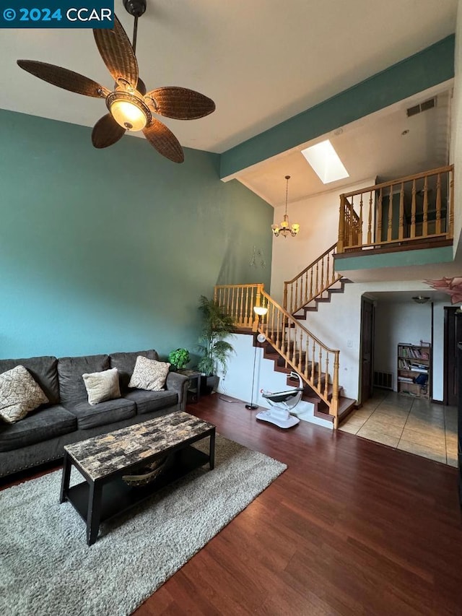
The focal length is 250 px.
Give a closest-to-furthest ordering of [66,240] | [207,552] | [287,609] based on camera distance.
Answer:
[287,609], [207,552], [66,240]

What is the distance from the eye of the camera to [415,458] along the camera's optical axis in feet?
9.45

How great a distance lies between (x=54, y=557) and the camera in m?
1.51

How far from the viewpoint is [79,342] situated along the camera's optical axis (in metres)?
3.46

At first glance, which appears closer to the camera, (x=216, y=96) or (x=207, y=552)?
(x=207, y=552)

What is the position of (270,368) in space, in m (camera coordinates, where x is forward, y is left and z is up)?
(4.31, -0.69, -1.06)

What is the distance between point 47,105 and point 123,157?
106cm

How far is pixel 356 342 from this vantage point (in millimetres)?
4418

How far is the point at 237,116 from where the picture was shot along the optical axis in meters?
3.74

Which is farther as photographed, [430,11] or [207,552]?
[430,11]

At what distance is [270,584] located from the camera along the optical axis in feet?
4.69

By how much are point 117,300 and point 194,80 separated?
3073mm

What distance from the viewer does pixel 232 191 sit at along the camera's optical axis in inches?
231

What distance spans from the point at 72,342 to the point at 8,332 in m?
0.69

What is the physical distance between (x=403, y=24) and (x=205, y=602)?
4.95 m

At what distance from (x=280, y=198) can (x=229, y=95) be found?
4014mm

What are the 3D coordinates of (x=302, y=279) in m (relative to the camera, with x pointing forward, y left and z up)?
(5.97, -1.75, 0.70)

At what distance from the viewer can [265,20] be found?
236cm

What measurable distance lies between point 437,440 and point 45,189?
6.11 m

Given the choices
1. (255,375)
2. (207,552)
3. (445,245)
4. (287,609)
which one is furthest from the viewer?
(255,375)

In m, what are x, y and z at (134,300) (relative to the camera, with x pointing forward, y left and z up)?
(4.08, 1.60, 0.12)

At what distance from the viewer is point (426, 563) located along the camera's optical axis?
1.62 metres

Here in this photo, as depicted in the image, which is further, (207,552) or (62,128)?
(62,128)
